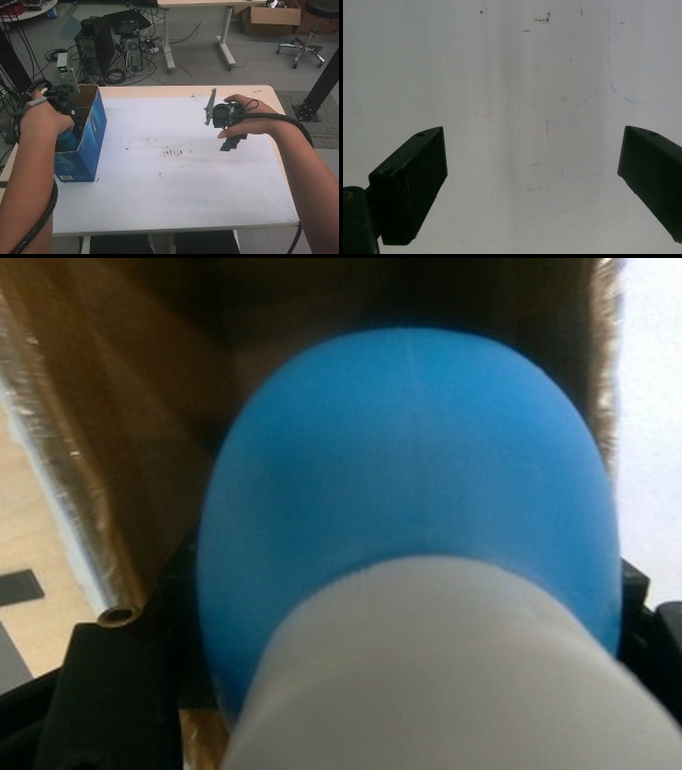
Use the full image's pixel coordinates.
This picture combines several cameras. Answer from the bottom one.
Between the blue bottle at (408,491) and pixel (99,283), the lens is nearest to the blue bottle at (408,491).
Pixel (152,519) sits 10.2 cm from the camera.
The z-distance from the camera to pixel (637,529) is 26.5 cm.
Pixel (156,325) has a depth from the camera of 13.4 cm.
